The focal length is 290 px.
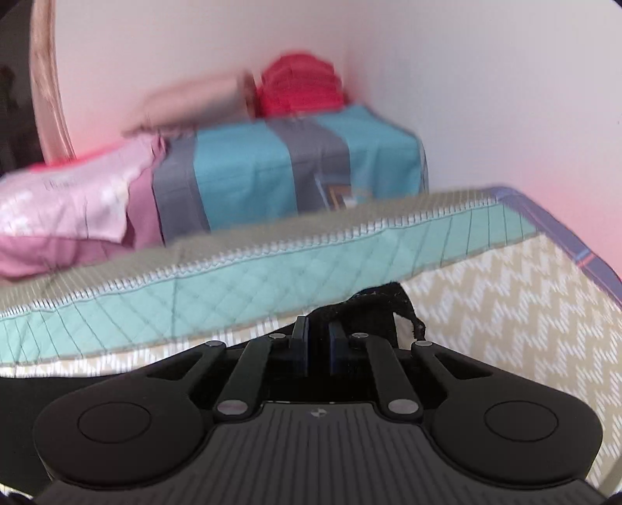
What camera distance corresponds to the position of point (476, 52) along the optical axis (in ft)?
1.597

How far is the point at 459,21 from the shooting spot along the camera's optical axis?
485 millimetres

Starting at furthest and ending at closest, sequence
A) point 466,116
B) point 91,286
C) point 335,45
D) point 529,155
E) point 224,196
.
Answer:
1. point 335,45
2. point 224,196
3. point 466,116
4. point 529,155
5. point 91,286

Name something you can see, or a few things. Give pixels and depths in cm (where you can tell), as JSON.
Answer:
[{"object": "white wall", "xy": [485, 78], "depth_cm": 49.4}, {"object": "pants", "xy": [383, 301]}, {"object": "teal-and-grey folded blanket", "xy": [271, 163], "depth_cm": 73.7}]

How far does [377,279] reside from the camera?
272mm

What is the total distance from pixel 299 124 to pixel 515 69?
723 mm

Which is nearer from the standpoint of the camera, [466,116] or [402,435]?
[402,435]

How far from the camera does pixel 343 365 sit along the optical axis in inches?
3.47

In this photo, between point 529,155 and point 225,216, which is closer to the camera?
point 529,155

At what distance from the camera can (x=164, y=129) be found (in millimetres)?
875

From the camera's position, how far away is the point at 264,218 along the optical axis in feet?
2.596

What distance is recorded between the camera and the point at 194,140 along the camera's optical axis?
2.859ft

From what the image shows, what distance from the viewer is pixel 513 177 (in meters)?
0.511

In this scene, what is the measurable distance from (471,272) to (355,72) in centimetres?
111.8

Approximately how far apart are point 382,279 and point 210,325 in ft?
0.541

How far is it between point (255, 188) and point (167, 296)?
0.526 metres

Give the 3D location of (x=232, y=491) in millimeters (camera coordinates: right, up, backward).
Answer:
(-14, -38, -33)

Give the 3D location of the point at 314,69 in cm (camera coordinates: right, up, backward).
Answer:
(-1.6, 74.0, -100.7)
